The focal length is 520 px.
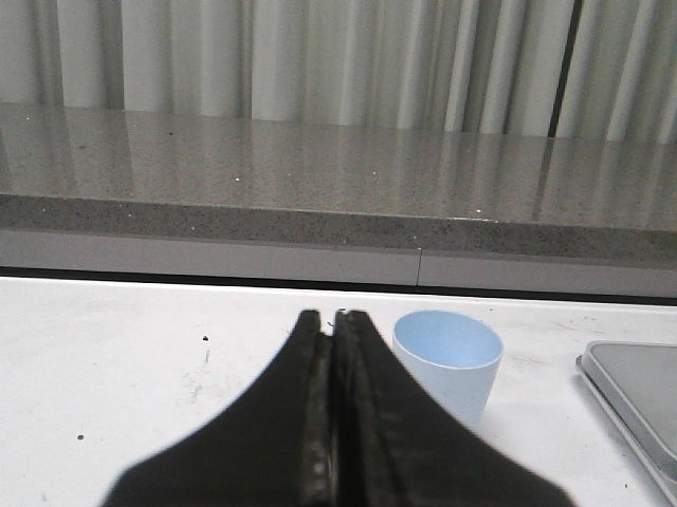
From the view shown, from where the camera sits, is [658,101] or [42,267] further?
[658,101]

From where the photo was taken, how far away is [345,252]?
596 mm

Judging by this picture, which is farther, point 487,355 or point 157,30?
point 157,30

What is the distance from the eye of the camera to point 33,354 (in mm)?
451

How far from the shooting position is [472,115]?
3.879 feet

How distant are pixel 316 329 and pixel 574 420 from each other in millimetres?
378

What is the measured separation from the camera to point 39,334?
480 millimetres

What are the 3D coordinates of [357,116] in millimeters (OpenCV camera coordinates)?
(38, -247, 1129)

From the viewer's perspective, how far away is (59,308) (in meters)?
0.52

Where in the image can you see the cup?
[449, 364]

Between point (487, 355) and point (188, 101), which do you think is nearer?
point (487, 355)

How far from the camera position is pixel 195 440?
0.218ft

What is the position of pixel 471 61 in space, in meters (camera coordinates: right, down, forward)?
(0.279, -0.357, 1.105)

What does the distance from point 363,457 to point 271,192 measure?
55.9 centimetres

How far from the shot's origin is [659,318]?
0.58m

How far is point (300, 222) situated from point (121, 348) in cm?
21.8

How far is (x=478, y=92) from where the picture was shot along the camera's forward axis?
1.17 metres
